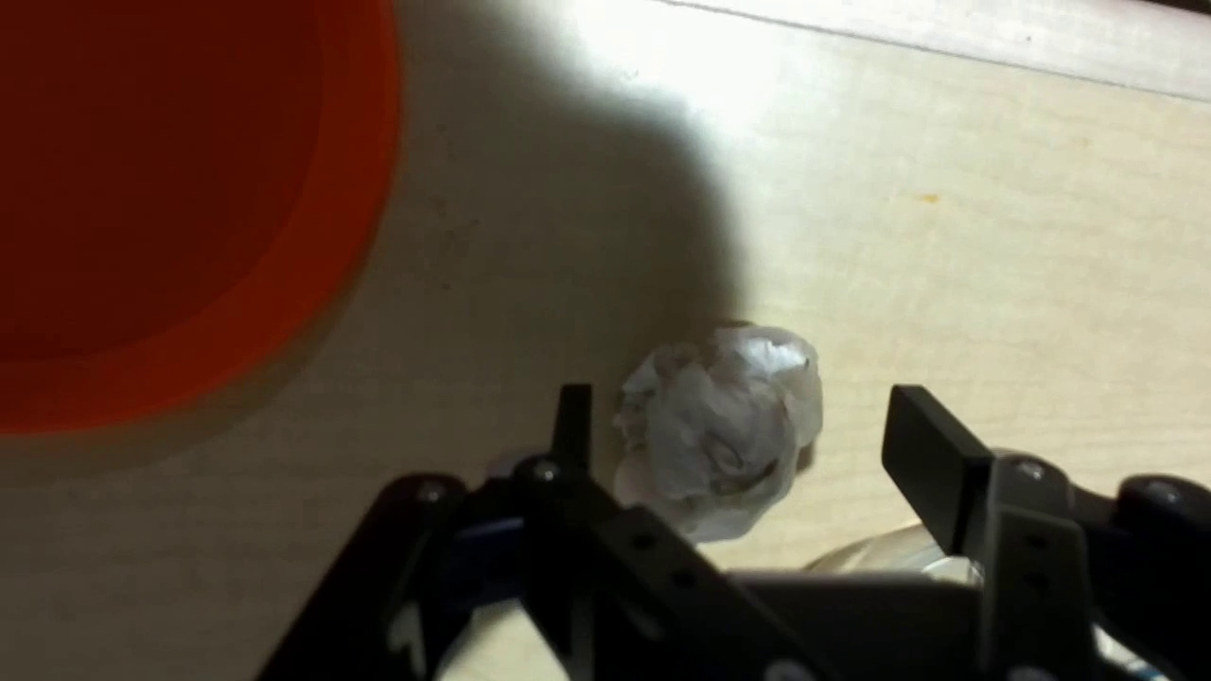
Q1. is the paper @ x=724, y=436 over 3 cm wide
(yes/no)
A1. yes

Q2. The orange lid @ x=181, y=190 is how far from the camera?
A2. Roughly 15.0 cm.

